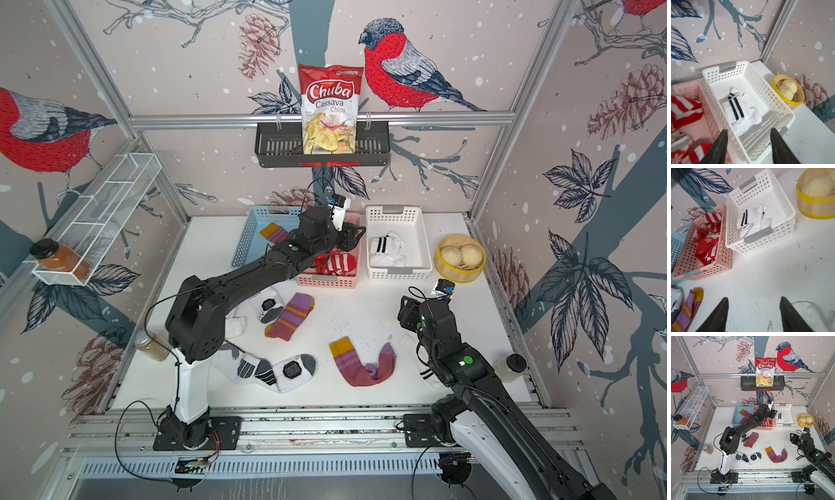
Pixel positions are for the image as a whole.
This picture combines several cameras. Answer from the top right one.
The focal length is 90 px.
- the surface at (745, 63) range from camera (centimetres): 42
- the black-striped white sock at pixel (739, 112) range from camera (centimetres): 30
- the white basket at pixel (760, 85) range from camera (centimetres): 40
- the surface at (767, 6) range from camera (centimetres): 44
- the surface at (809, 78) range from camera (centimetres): 53
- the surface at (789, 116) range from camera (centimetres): 34
